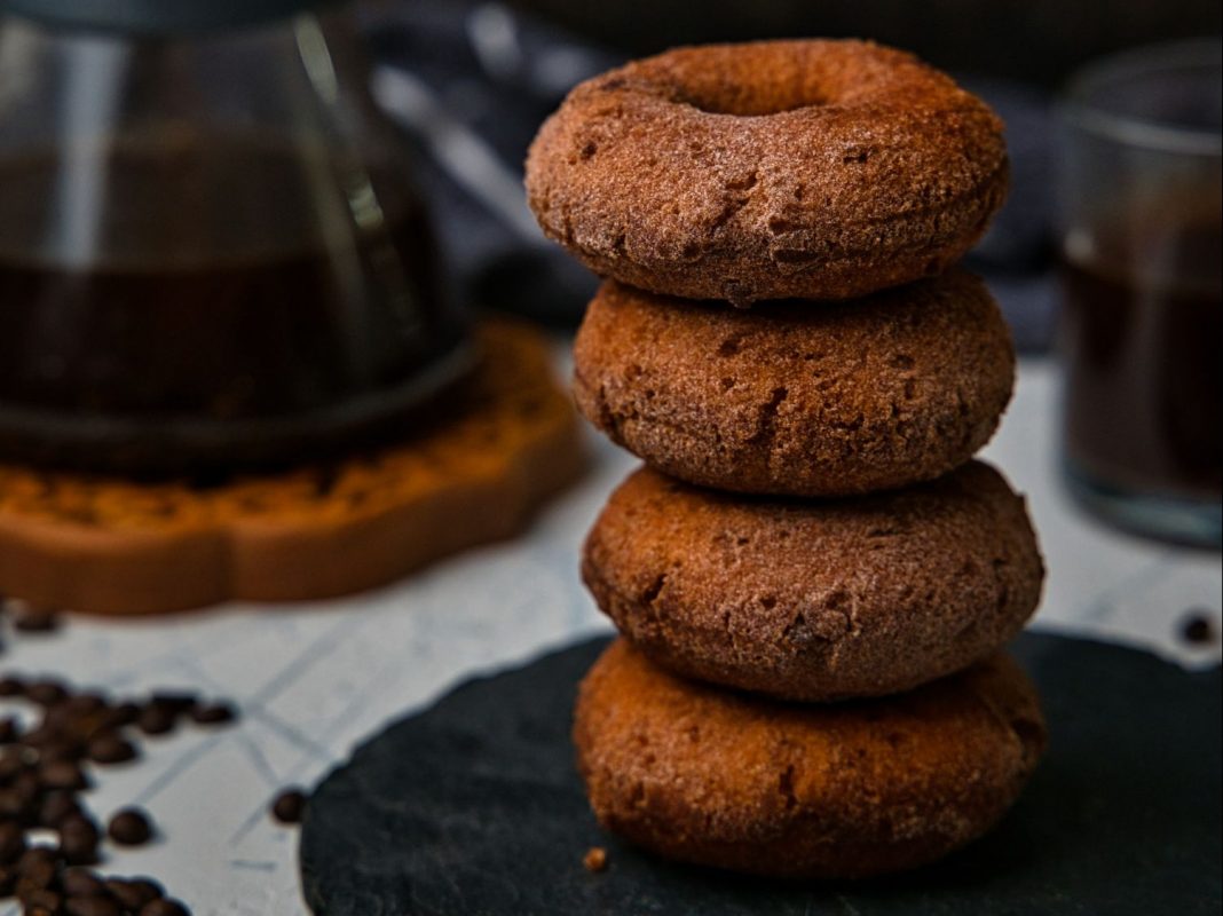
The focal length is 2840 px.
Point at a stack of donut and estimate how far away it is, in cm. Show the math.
Position in the image: (796, 456)
Edge pixels: (759, 47), (833, 873)
Span in pixels = sqrt((833 - 759)^2 + (873 - 47)^2) = 829 px
Real span ≈ 13.9 cm
Distance from the camera = focal length * real span / span in pixels = 2840 * 13.9 / 829 = 47.6 cm
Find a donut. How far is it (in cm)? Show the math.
Position in the image: (768, 173)
Edge pixels: (526, 176), (1007, 165)
Span in pixels = sqrt((1007 - 526)^2 + (176 - 165)^2) = 481 px
Real span ≈ 7.9 cm
Distance from the camera = focal length * real span / span in pixels = 2840 * 7.9 / 481 = 46.6 cm
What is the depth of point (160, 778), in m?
0.556
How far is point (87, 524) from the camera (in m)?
0.626
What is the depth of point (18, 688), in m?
0.585
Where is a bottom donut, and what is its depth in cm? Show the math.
Position in the image: (802, 767)
Edge pixels: (581, 767), (1028, 771)
Span in pixels = sqrt((1028 - 581)^2 + (771 - 767)^2) = 447 px
Real span ≈ 7.7 cm
Distance from the camera = focal length * real span / span in pixels = 2840 * 7.7 / 447 = 48.9 cm
